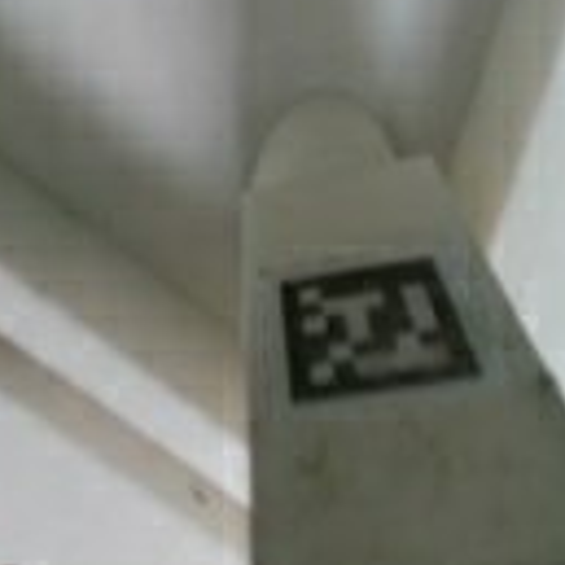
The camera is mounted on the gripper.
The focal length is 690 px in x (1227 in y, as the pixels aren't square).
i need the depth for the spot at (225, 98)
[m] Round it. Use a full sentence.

The z-distance from the camera to the spot at (225, 98) is 0.13m.

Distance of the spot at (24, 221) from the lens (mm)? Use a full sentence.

In camera coordinates, the spot at (24, 221) has a depth of 123mm.

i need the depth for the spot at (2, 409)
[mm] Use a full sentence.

Looking through the camera, the spot at (2, 409) is about 115mm away.

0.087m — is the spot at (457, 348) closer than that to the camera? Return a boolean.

true

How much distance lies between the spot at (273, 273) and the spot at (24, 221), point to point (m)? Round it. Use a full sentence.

The distance separating the spot at (273, 273) and the spot at (24, 221) is roughly 0.06m.

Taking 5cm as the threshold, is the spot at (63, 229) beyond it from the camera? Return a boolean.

true

